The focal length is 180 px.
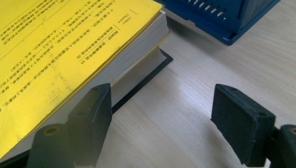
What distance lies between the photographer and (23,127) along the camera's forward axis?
9.5 centimetres

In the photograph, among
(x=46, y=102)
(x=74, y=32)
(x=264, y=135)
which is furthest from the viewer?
(x=74, y=32)

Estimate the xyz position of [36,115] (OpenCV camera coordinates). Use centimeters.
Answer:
(-6.3, 1.7, 9.7)

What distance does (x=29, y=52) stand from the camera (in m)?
0.122

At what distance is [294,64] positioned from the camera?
128mm

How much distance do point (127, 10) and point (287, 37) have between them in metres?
0.127

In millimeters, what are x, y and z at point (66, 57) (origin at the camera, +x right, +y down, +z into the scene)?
(-52, -17, 111)

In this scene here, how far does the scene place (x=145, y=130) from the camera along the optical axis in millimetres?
133

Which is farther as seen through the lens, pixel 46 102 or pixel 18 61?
pixel 18 61

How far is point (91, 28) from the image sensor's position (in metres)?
0.117

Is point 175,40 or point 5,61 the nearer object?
point 5,61

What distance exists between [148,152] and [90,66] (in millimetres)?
72

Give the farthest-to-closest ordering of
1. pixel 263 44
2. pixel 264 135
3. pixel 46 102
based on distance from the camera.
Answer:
pixel 263 44 > pixel 46 102 > pixel 264 135

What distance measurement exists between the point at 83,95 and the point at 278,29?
0.158 metres

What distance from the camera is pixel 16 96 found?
0.351ft

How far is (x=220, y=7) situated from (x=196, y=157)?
0.113m

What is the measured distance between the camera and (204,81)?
0.456 feet

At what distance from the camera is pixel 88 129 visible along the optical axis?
0.220 ft

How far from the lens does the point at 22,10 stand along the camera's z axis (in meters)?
0.148

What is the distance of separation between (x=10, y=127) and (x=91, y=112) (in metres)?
0.062

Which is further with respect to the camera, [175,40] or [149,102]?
[175,40]

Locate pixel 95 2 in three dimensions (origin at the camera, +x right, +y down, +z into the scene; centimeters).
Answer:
(-3.8, -5.9, 12.7)

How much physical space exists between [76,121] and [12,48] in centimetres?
10.5
